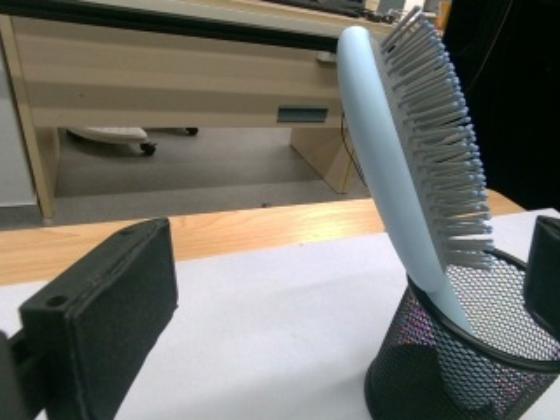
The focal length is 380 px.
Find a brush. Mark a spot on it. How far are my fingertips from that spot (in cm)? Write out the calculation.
Where the fingertips would meet: pixel (341, 235), depth ≈ 11.4 cm
Brush: pixel (410, 126), depth ≈ 13.2 cm
Ahead = object depth − fingertip depth = 13.2 − 11.4 = 1.8 cm
Right of the fingertips ≈ 2.6 cm
Down from the fingertips ≈ -3.6 cm
Straight-line distance = √(ahead² + right² + down²) = √(1.8² + 2.6² + (-3.6)²) = 4.8 cm
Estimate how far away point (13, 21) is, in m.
0.968
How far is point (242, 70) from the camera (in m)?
1.289
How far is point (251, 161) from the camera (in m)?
1.914
